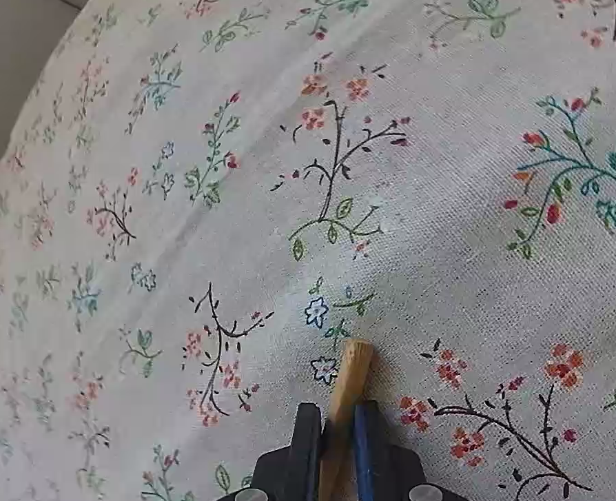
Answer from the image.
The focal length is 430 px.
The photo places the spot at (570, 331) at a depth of nine centimetres.
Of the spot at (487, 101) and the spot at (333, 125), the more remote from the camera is the spot at (333, 125).
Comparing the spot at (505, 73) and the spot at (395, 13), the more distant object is the spot at (395, 13).
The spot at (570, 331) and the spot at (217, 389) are eleven centimetres apart.
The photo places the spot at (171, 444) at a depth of fourteen centimetres.
